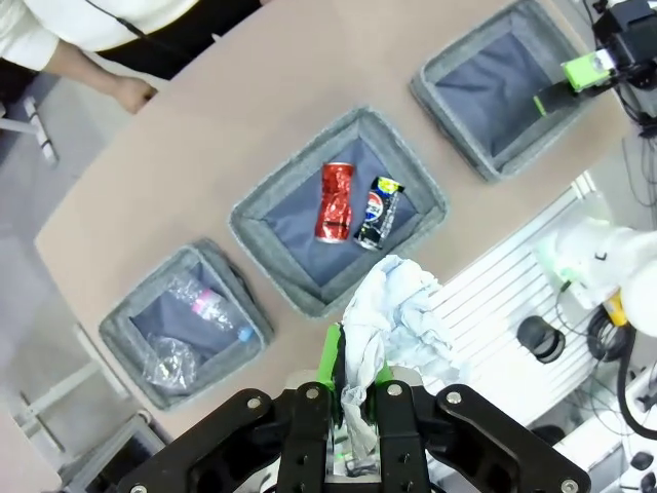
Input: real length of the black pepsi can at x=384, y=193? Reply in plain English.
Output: The real-world length of the black pepsi can at x=384, y=193 comes to approximately 11.4 cm.
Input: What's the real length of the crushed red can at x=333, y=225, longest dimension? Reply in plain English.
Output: Measured end to end, the crushed red can at x=333, y=225 is approximately 12.5 cm.
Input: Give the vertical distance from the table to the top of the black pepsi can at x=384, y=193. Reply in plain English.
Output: The top of the black pepsi can at x=384, y=193 is 5.4 cm above the table.
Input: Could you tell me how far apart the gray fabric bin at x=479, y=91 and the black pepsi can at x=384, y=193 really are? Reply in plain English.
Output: The direct distance between the gray fabric bin at x=479, y=91 and the black pepsi can at x=384, y=193 works out to 25.5 cm.
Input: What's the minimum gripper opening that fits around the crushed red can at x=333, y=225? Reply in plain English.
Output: To fit around the crushed red can at x=333, y=225, the fingers should spread 4.4 cm.
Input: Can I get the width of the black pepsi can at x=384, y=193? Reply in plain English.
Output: The black pepsi can at x=384, y=193 is approximately 4.6 cm in width.
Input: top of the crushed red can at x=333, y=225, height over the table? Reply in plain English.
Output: Measured up from the table, the highest point of the crushed red can at x=333, y=225 is at 5.2 cm.
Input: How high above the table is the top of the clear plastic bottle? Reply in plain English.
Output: The top of the clear plastic bottle is 6.1 cm above the table.
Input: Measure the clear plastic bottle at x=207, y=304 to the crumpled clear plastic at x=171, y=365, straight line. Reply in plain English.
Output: Measured point to point, the clear plastic bottle at x=207, y=304 and the crumpled clear plastic at x=171, y=365 are 16.2 cm apart.
